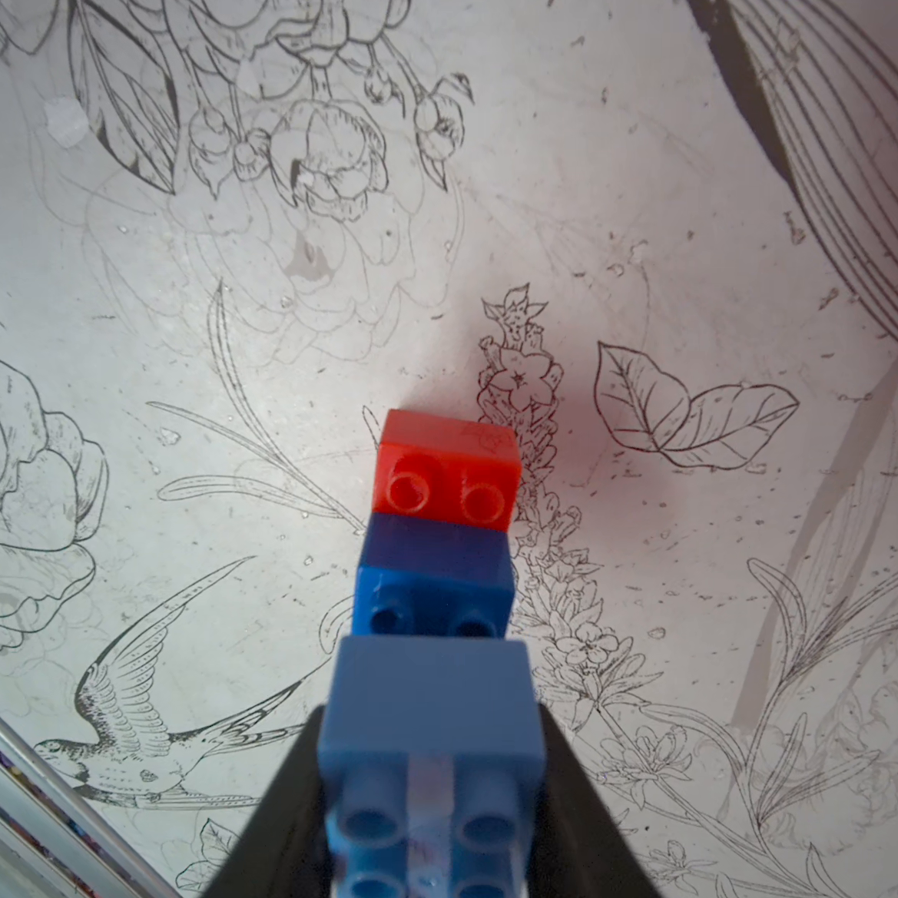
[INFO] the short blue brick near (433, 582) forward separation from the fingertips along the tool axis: 16 mm
